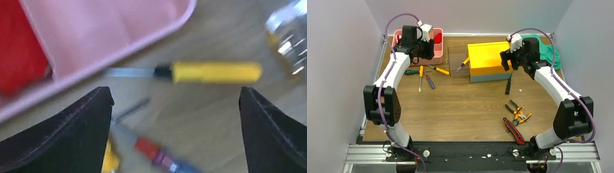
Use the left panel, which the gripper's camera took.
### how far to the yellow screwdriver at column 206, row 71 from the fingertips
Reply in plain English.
Close to 18.4 centimeters.

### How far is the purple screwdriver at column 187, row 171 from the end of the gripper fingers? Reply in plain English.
roughly 19.7 centimeters

